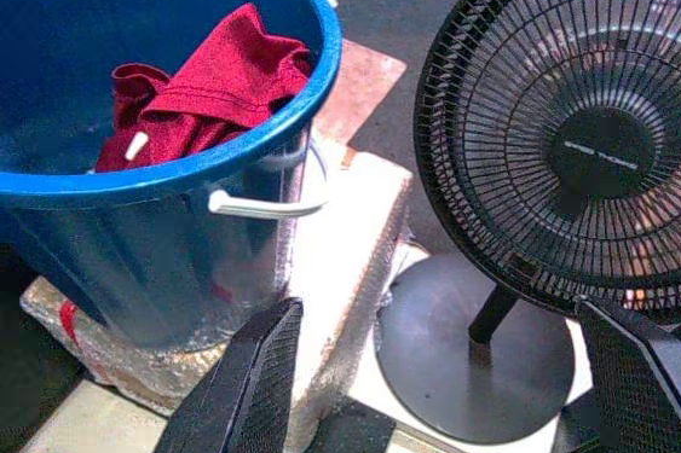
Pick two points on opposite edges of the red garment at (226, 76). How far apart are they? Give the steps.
True size ≈ 17.6 cm
Endpoints: (114, 133), (299, 40)
Size in pixels = √((299 − 114)² + (133 − 40)²) = 207 px
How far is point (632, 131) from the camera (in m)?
0.385
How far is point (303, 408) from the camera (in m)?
0.528
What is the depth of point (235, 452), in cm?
7.1
